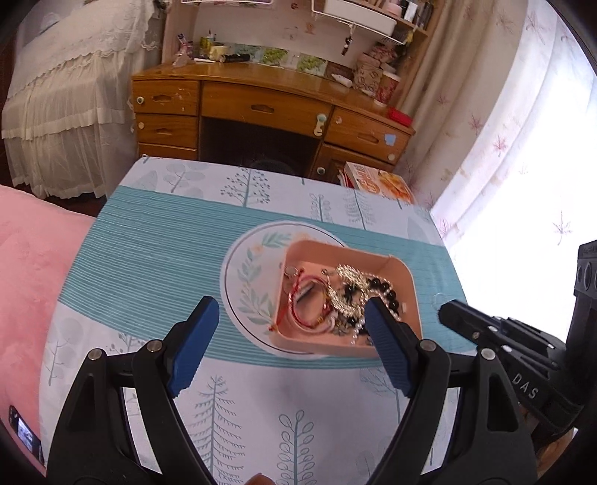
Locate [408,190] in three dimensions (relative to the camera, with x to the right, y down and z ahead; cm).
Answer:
(40.1, -15.3, 71.5)

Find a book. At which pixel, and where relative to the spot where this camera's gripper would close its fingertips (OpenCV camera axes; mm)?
(381,179), offset (293, -215, 574)

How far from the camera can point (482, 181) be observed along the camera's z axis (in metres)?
0.442

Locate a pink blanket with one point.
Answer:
(26,269)

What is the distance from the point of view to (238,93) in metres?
0.692

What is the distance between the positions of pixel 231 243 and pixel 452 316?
0.266m

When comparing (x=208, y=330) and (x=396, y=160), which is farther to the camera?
(x=396, y=160)

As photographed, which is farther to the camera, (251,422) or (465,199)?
(465,199)

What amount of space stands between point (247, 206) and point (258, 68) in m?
0.884

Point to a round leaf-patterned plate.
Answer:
(246, 284)

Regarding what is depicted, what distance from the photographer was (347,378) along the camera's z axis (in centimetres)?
21.5

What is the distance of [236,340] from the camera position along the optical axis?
0.220 meters

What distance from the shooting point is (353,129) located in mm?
767

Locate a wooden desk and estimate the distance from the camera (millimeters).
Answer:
(261, 108), 737 millimeters

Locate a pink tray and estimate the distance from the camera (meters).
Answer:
(405, 272), 0.278 meters

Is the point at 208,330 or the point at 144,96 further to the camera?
the point at 144,96

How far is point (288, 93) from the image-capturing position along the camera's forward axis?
27.13 inches

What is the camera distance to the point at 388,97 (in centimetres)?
82.1

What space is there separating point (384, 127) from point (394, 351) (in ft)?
2.811

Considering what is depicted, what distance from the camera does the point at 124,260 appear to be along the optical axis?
0.781 feet

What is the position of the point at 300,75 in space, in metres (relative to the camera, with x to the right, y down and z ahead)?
(0.036, -0.754, 0.905)

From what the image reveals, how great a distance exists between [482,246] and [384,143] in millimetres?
546
